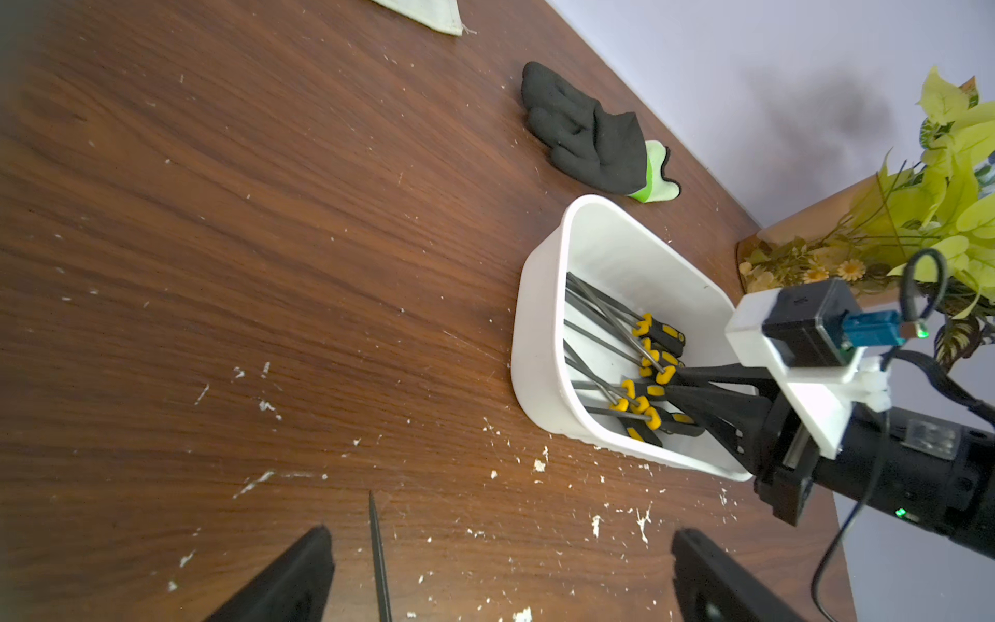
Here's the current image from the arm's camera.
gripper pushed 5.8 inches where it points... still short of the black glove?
yes
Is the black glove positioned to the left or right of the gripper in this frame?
right
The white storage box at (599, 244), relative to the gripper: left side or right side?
right
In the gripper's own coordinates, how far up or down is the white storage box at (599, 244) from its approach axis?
0.8 inches up
